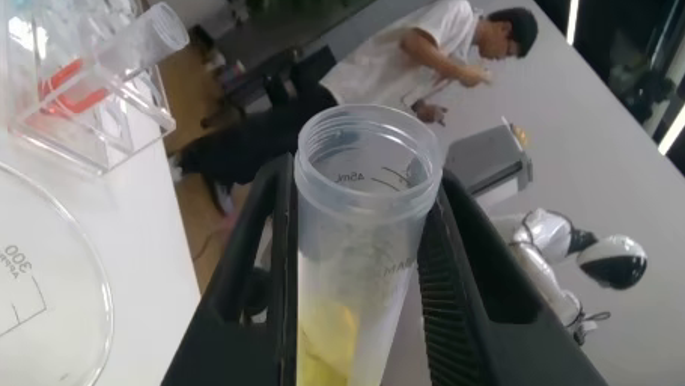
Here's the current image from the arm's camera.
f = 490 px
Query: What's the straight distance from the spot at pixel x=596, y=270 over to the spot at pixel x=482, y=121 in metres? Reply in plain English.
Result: Approximately 1.75 m.
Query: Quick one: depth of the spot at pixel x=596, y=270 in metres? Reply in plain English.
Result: 1.77 m or so.
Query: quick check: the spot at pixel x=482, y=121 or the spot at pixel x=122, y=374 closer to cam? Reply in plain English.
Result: The spot at pixel x=122, y=374, by the look of it.
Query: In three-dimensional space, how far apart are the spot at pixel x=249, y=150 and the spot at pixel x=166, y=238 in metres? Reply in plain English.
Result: Estimated: 1.79 m.
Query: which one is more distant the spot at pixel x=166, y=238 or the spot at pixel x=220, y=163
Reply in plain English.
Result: The more distant is the spot at pixel x=220, y=163.
